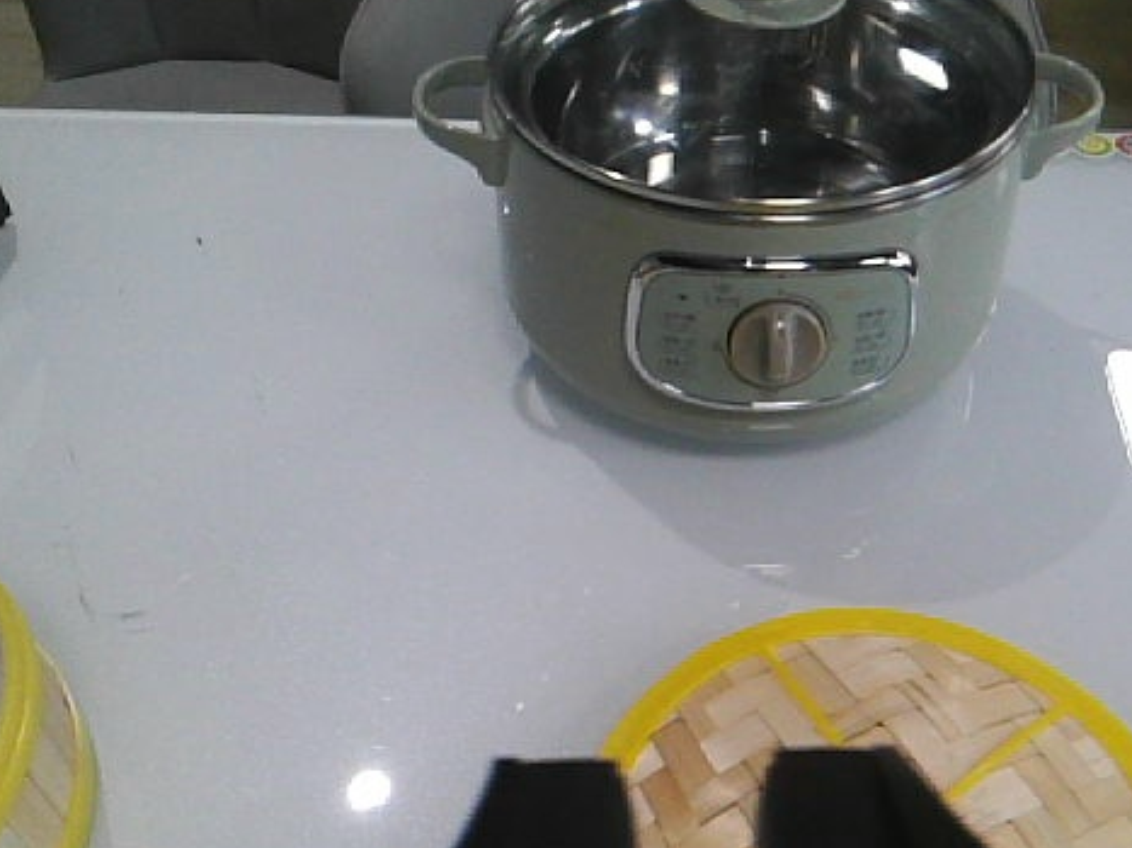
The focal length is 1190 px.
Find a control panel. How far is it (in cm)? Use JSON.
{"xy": [772, 333], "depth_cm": 48.1}
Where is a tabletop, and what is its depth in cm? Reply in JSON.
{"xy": [272, 449], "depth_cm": 56.5}
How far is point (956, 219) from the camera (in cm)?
48.5
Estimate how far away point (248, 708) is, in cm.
46.8
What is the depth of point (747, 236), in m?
0.46
